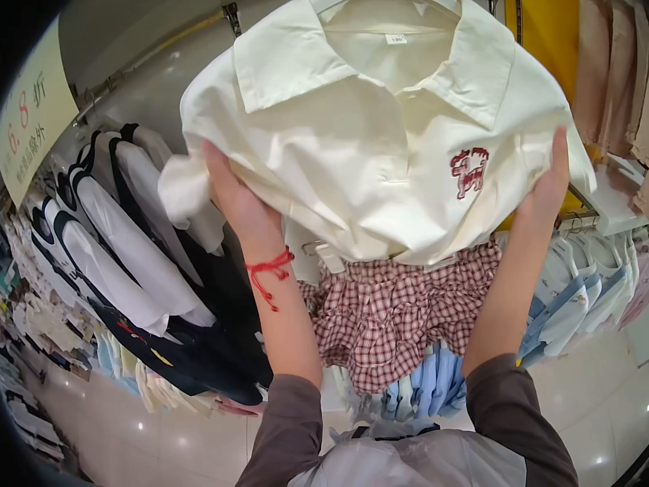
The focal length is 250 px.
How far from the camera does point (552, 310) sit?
448 millimetres

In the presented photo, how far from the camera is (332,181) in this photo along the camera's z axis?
0.665ft

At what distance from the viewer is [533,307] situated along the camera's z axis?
50.7 cm

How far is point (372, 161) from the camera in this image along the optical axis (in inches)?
7.85

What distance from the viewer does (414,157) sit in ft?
0.651

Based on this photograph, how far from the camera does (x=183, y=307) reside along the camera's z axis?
1.013ft

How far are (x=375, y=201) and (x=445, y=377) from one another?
54.5 cm

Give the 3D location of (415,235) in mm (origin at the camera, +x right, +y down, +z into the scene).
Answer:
(82, -8, 214)

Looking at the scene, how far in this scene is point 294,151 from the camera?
0.178m

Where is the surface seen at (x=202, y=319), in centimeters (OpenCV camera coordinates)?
(-24.8, 14.7, 44.3)

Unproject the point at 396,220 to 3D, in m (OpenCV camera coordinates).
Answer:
(0.065, -0.021, 0.219)

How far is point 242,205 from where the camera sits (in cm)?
20.1

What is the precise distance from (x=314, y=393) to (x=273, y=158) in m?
0.276

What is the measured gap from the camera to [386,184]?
210mm

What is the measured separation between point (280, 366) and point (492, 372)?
0.269 m
